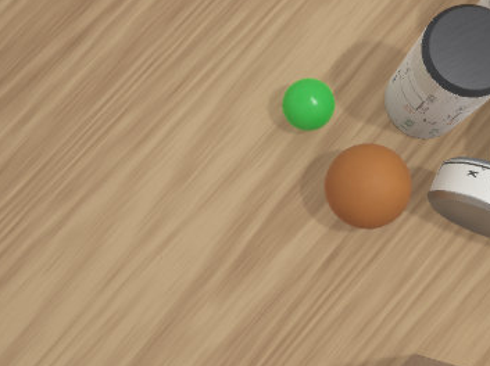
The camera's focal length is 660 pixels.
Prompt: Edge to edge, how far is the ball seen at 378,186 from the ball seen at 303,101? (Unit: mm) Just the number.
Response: 28

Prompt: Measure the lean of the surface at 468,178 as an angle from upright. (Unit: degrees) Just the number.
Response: 49

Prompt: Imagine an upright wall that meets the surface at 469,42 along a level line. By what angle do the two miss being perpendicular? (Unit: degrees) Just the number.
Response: 0

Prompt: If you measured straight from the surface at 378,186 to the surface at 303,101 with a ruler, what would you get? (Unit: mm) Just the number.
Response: 91

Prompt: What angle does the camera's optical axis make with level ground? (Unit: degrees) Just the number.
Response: 80

